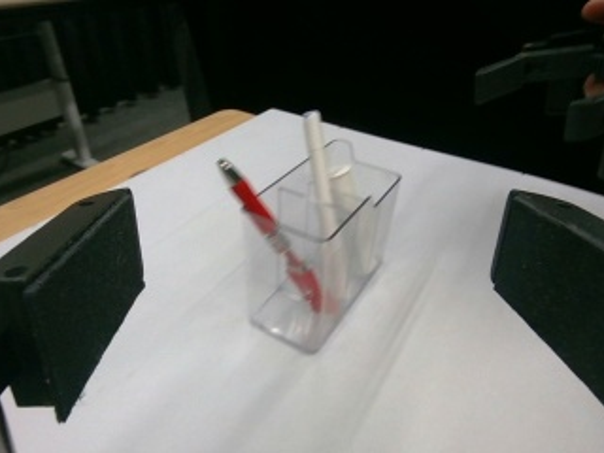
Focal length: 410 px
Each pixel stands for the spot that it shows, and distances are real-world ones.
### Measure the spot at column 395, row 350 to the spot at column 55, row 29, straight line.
About 236.6 centimeters.

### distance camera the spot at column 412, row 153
54.4 centimeters from the camera.

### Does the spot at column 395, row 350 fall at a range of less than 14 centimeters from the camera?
No.

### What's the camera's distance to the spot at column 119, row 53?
The spot at column 119, row 53 sits about 231.5 centimeters away.

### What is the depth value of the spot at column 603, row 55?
Its depth is about 29.2 centimeters.

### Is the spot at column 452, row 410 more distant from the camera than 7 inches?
Yes.

